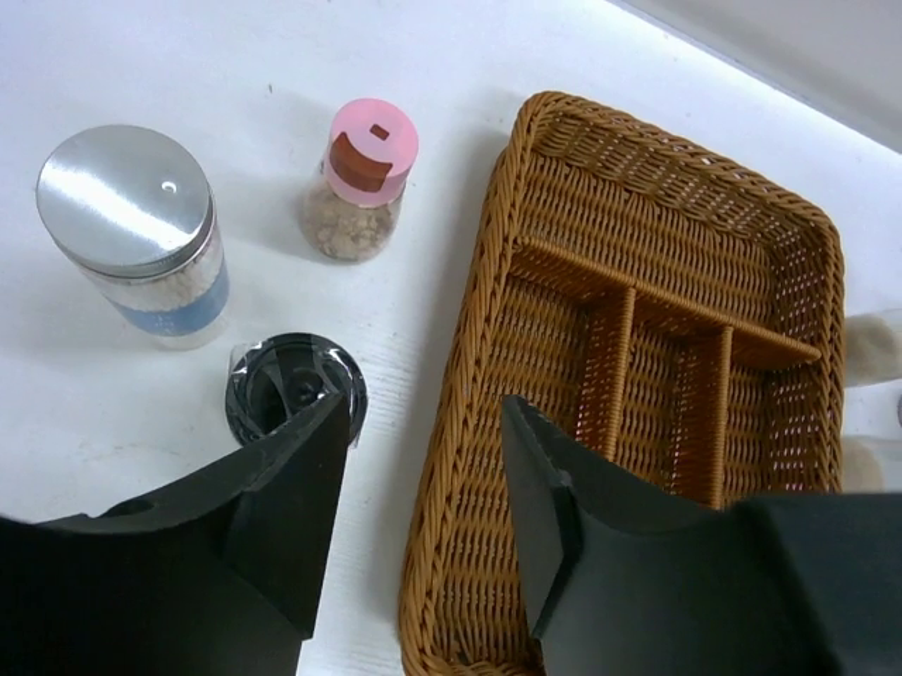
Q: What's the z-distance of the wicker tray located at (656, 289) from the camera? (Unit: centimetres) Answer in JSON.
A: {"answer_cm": 37.2}
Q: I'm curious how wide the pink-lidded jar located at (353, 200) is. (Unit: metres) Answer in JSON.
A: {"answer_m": 0.048}
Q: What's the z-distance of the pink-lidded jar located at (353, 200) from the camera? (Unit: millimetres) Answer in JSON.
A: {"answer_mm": 303}
